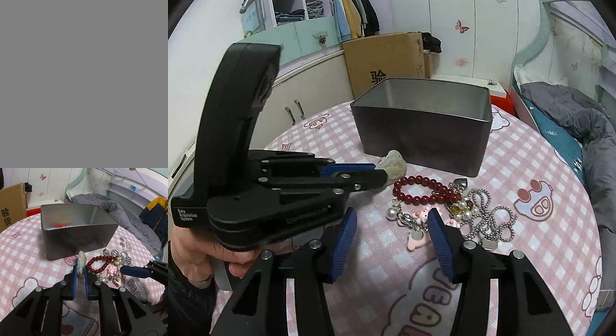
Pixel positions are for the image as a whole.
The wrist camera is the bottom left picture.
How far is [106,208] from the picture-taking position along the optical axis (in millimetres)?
1020

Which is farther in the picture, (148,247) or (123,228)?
(148,247)

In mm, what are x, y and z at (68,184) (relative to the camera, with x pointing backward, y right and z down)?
(-1127, -292, -1321)

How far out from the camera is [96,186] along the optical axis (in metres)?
1.424

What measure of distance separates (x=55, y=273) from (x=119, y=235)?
22.6 centimetres

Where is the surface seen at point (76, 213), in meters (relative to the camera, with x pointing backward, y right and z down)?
(-0.182, -0.017, -0.096)

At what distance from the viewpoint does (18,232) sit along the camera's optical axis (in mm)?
150

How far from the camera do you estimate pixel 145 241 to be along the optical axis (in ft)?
1.911

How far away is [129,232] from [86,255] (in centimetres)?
24.3

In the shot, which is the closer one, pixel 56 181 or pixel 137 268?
pixel 137 268

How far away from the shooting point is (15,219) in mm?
596

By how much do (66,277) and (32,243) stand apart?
112mm

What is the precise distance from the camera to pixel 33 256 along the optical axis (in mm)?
128

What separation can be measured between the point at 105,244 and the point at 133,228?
2.200 ft

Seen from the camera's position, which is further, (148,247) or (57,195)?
(57,195)

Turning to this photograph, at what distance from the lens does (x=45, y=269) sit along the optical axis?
0.121 meters

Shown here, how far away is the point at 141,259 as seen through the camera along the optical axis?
0.198 meters
